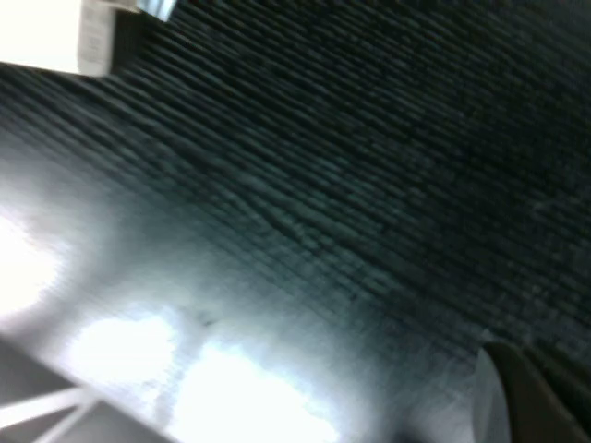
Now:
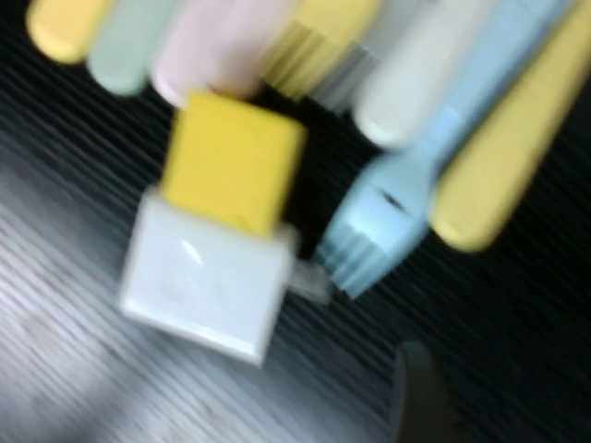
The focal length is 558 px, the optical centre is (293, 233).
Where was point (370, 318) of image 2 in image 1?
[191, 52]
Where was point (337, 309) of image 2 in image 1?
[160, 48]
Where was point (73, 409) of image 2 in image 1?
out of view
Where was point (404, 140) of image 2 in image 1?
out of view
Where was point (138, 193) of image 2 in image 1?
out of view
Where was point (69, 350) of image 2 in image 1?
out of view
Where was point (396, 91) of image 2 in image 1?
out of view
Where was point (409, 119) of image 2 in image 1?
out of view
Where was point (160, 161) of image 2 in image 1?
out of view
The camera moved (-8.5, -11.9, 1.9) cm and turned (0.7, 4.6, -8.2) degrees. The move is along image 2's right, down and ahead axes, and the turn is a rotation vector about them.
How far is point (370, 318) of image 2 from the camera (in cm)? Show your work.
Same point in image 1: (191, 52)
Lens distortion: small
Corrected for the turn = (191, 52) rotated by (-0.7, -4.6, 8.2) degrees = (172, 41)
Shift in y = 41 - 318 = -277 px
Pixels from centre = 41 - 233 = -192 px
Depth = (focal length × move down - pixels from centre × move ahead) / shift = (558 × (-11.9) - (-192) × 1.9) / (-277) = (-6640.2 - (-364.8)) / (-277) = -6275.4 / (-277) = 22.7 cm
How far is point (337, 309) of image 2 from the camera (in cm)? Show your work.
Same point in image 1: (160, 48)
Lens distortion: small
Corrected for the turn = (160, 48) rotated by (-0.7, -4.6, 8.2) degrees = (140, 31)
Shift in y = 31 - 309 = -278 px
Pixels from centre = 31 - 233 = -202 px
Depth = (focal length × move down - pixels from centre × move ahead) / shift = (558 × (-11.9) - (-202) × 1.9) / (-278) = (-6640.2 - (-383.8)) / (-278) = -6256.4 / (-278) = 22.5 cm
